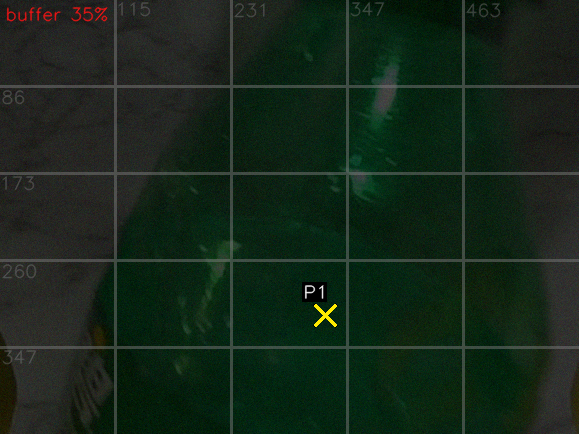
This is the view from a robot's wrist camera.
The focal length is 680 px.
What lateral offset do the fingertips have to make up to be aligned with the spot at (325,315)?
0.3 cm to the right
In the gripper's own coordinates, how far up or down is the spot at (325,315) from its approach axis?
2.8 cm up
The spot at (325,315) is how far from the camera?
approximately 6.5 cm
